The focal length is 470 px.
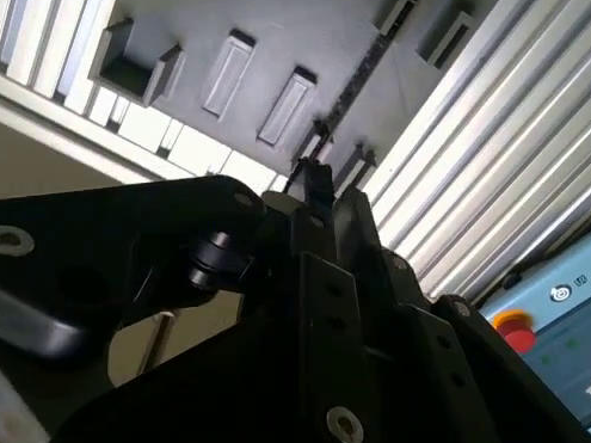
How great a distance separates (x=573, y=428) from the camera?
0.085 metres

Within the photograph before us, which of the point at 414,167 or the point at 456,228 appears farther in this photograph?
the point at 456,228

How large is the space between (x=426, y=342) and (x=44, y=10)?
330mm

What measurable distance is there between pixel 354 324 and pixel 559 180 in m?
0.342

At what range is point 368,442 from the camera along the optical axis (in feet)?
0.204

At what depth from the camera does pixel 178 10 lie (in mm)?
299

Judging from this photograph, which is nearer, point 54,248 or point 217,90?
point 54,248

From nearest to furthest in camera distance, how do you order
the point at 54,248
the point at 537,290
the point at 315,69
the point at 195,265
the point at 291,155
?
the point at 54,248 → the point at 195,265 → the point at 315,69 → the point at 291,155 → the point at 537,290

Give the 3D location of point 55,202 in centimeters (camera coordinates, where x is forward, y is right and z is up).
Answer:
(8.1, -4.1, 0.3)

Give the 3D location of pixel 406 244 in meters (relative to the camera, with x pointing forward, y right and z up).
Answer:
(0.394, 0.093, -0.019)

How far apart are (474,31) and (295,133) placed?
133 millimetres

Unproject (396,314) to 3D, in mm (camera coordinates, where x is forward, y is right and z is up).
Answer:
(98, 21, -20)

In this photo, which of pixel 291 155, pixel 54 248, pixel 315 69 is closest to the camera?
pixel 54 248

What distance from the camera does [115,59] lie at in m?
0.304

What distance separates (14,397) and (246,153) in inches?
11.57

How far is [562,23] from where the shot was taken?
300 millimetres

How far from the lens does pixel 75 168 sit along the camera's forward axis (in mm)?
370

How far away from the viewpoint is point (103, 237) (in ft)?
0.262

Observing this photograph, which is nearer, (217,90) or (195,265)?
(195,265)

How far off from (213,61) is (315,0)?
77mm

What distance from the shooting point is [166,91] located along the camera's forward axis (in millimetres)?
325

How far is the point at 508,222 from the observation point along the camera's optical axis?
38.0 centimetres

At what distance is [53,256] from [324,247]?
5.7 cm
